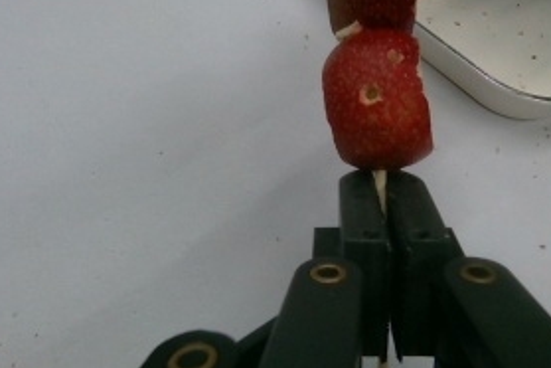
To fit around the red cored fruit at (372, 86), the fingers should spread 1.9 cm.
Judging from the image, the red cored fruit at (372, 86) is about 2.9 cm long.
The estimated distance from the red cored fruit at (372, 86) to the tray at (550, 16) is 15.5 cm.
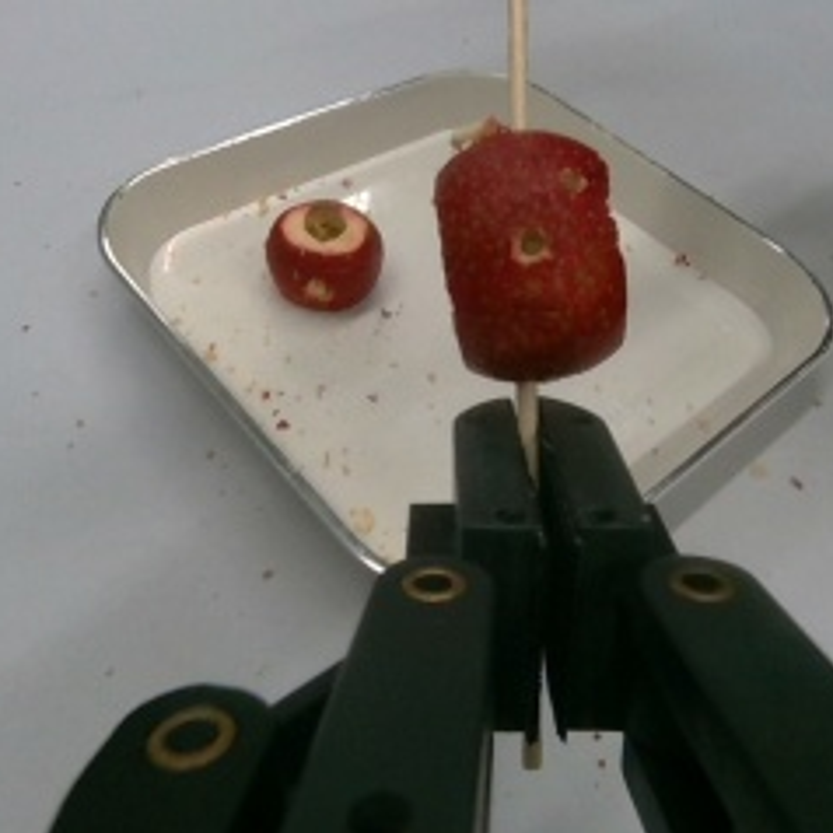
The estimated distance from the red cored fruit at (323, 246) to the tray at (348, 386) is 3.5 cm.
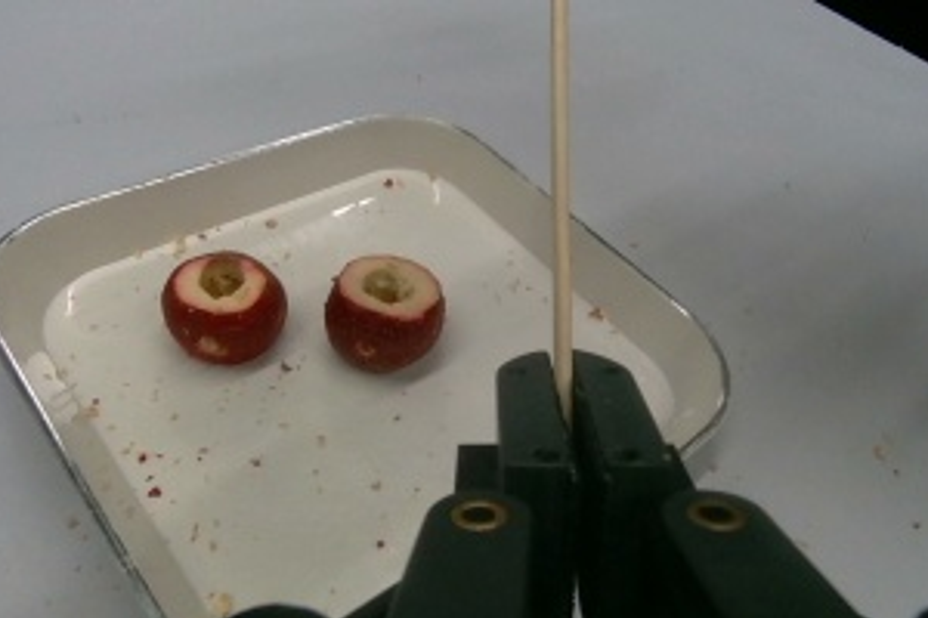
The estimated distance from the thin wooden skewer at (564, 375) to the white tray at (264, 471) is 9.1 cm.
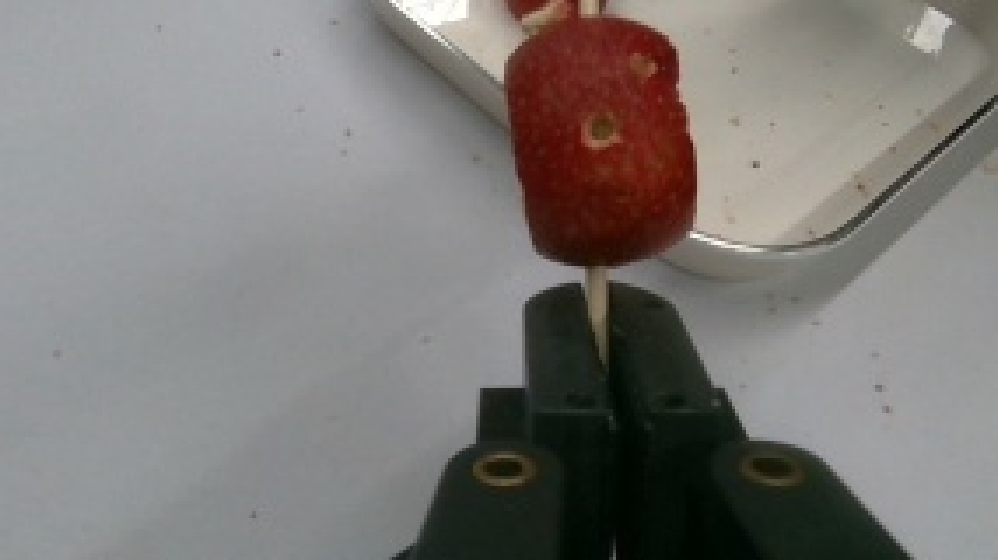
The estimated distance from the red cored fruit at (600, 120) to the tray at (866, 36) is 16.9 cm.
